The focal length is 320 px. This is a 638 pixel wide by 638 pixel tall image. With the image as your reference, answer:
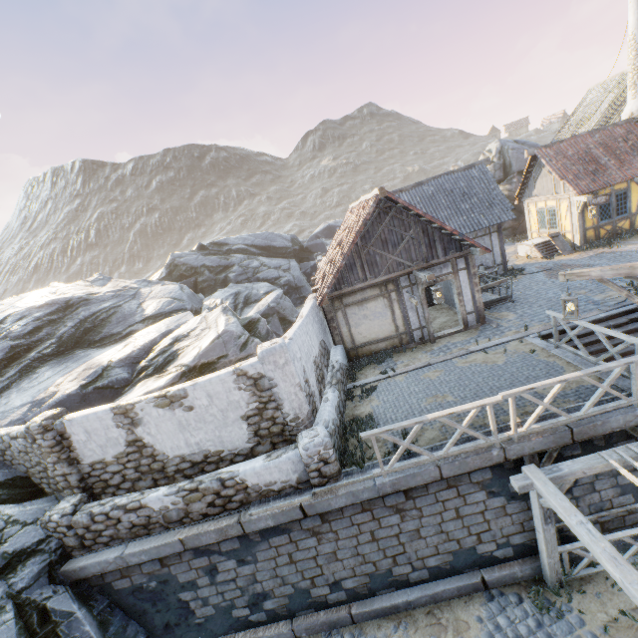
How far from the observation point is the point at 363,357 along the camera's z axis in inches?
501

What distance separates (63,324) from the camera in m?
17.0

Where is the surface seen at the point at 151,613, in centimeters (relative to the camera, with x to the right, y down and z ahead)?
(-407, 714, 773)

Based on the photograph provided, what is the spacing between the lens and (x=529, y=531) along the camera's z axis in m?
7.27

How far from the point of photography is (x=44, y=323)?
16547mm

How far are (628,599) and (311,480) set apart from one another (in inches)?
267

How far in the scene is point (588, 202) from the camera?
1650 cm

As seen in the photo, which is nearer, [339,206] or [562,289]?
[562,289]

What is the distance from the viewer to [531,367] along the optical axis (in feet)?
29.8

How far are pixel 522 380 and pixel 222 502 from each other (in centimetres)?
831

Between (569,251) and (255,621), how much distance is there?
69.2ft

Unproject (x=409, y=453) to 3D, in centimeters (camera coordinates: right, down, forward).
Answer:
(208, 309, 734)

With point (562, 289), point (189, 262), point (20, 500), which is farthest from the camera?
point (189, 262)

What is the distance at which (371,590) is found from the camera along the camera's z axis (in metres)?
7.52

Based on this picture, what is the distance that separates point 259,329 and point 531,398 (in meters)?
10.8

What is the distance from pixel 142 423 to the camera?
7.87 metres

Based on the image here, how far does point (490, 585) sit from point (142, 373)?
42.7 feet

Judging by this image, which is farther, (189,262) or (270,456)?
(189,262)

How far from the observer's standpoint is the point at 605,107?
2092 cm

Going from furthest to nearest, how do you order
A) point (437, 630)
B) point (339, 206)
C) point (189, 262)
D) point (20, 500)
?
point (339, 206) > point (189, 262) > point (20, 500) > point (437, 630)

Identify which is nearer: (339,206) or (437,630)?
(437,630)

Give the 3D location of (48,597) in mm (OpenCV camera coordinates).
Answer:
(-5916, 6090, 6973)

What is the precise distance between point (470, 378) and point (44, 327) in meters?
19.9
